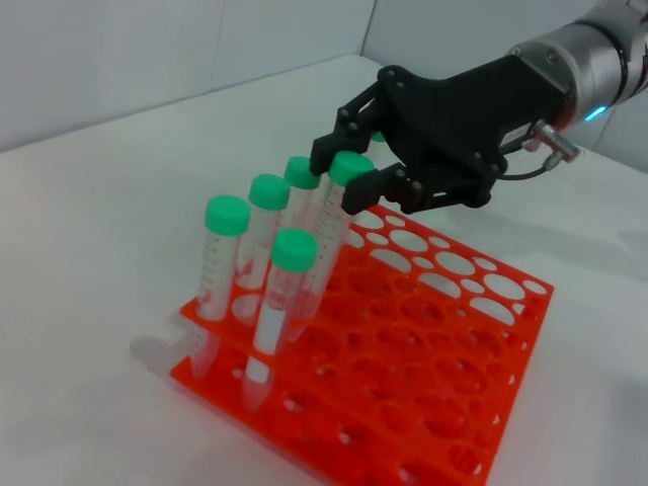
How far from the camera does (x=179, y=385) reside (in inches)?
12.72

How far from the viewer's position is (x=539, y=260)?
0.558 metres

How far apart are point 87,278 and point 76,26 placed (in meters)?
0.235

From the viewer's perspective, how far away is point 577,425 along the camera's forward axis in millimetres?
381

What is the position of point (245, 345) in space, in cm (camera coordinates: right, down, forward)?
(-3.4, 4.7, 29.0)

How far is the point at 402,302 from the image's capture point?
379 millimetres

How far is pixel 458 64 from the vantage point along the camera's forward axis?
941 mm

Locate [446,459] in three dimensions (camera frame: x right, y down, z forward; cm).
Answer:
(5.8, 9.6, 27.9)

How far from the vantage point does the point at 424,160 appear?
12.21 inches

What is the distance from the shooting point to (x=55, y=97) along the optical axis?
50.8 centimetres

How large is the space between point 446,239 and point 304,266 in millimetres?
243

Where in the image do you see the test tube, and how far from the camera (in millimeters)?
(333, 228), 324 millimeters

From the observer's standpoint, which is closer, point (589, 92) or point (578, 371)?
point (589, 92)

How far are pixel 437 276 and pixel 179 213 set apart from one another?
19.5cm

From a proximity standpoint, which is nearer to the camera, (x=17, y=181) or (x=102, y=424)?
(x=102, y=424)

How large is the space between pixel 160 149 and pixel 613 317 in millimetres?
402

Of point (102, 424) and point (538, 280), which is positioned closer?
point (102, 424)

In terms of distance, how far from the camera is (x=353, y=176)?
1.011 ft
